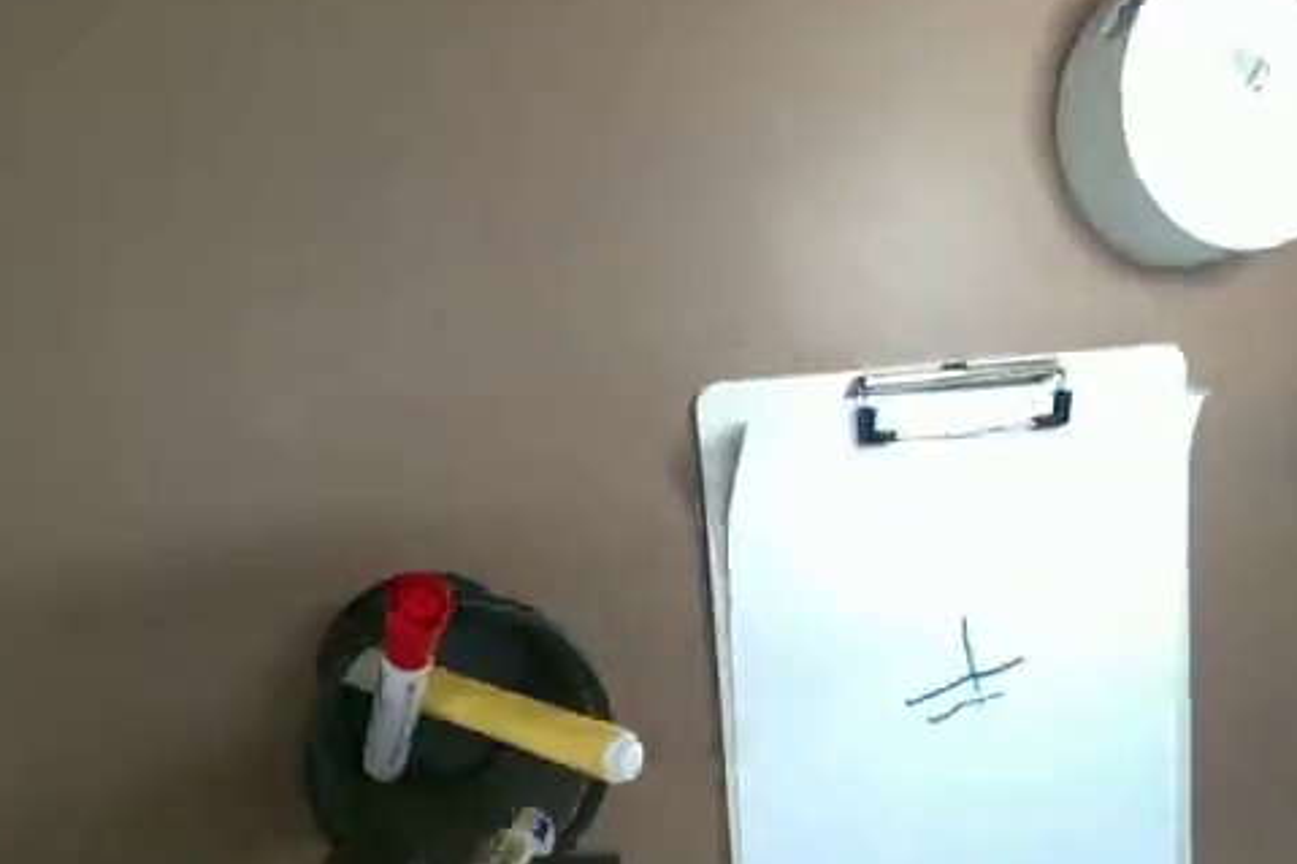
- A tight bounding box around the yellow pen near 521,721 must grow to also include the clip. Which side edge has to be pushed outward, the left or right one?
(a) left
(b) right
- (b)
- Using a camera frame where z increases straight out from the lens, is the z value of the clip larger than that of the red pen near 404,659?
(a) no
(b) yes
- (b)
- To push the red pen near 404,659 toward the clip, should I put my hand on the left or right side of the red pen near 404,659, as seen from the camera?
(a) left
(b) right
- (a)
- Adding atmospheric haze in post, where far objects fade toward gray, which of the clip or the red pen near 404,659 would fade more toward gray?
(a) the red pen
(b) the clip
- (b)
